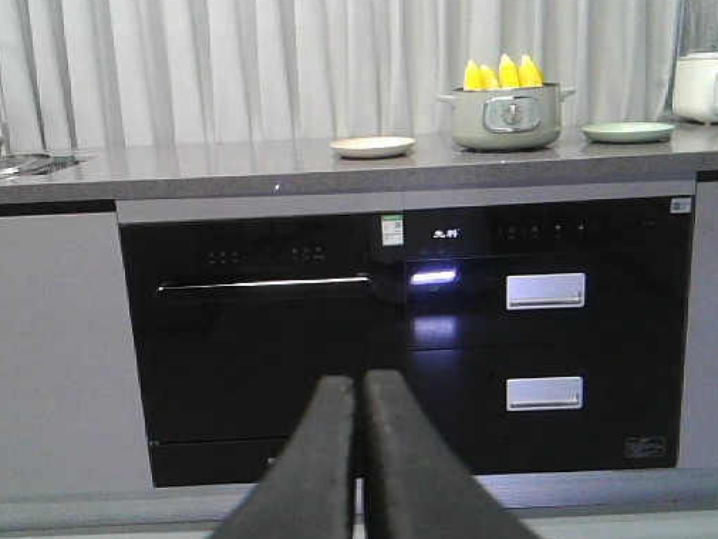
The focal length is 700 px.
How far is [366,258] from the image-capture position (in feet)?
4.604

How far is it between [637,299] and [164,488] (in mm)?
1076

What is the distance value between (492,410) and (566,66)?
1.006 m

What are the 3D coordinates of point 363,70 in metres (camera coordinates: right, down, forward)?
(0.012, -0.551, 1.947)

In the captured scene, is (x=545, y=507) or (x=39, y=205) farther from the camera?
(x=545, y=507)

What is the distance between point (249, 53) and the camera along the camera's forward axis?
190.5 cm

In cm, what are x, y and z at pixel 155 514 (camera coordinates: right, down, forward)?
(-44.9, 53.9, 159.7)

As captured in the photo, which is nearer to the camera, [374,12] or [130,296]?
[130,296]

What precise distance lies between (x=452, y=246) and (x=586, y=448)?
1.770 feet

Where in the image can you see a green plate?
[627, 134]

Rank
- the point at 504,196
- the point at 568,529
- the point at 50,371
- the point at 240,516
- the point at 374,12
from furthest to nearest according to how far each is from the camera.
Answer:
the point at 374,12, the point at 568,529, the point at 50,371, the point at 504,196, the point at 240,516

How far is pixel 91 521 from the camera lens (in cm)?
159.9

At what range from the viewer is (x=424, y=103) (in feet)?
6.508

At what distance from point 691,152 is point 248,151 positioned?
0.973 metres

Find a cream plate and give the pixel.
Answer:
[373,147]

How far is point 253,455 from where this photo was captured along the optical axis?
1.551m

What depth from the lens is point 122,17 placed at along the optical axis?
1883 mm

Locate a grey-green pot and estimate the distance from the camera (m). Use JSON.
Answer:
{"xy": [508, 120], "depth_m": 1.522}

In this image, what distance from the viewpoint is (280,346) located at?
1464 millimetres

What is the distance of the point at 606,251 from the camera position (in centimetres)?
140.2
